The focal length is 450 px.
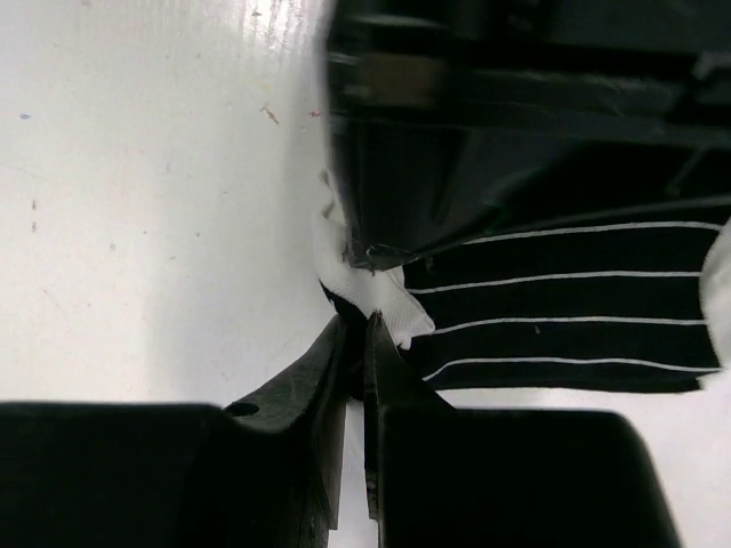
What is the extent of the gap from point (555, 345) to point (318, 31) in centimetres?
13.3

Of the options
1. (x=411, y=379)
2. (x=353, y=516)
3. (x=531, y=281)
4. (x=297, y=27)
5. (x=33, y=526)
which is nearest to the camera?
(x=33, y=526)

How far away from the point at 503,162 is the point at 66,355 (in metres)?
0.177

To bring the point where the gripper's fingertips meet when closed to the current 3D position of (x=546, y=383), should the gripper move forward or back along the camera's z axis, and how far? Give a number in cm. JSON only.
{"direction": "forward", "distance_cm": 2.0}

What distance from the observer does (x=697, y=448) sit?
180 mm

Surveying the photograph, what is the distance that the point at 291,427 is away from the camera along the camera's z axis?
0.201 feet

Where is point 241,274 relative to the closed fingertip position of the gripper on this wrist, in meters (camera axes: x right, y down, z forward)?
(-0.043, -0.017, 0.013)

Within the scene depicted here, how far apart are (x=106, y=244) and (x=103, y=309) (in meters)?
0.026

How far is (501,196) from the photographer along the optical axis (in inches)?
4.02

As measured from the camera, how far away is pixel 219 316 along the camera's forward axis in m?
0.167

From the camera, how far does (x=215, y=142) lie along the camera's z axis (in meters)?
0.148

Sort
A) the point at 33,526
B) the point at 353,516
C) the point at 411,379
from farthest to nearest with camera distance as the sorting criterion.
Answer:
the point at 353,516, the point at 411,379, the point at 33,526

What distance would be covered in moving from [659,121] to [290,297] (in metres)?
0.127

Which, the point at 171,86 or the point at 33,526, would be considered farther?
the point at 171,86

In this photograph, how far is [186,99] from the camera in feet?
0.471

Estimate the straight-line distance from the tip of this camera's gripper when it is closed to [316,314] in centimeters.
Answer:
2.3

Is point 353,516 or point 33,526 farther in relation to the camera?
point 353,516

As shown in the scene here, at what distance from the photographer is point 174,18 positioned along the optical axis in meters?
0.136

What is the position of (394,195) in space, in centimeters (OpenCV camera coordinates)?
(0.5, -1.8, 10.4)

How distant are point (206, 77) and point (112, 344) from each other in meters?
0.106

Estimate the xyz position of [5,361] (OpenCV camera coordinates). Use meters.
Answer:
(-0.146, 0.035, 0.176)

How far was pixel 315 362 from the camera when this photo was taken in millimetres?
103

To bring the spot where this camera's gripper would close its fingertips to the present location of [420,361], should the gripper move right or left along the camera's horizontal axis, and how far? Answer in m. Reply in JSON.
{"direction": "right", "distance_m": 0.022}

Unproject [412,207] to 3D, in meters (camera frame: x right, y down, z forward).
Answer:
(0.009, -0.016, 0.108)

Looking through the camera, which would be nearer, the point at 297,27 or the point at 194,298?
the point at 297,27

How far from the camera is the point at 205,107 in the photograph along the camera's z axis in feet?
0.473

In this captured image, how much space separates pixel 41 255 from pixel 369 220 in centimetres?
12.9
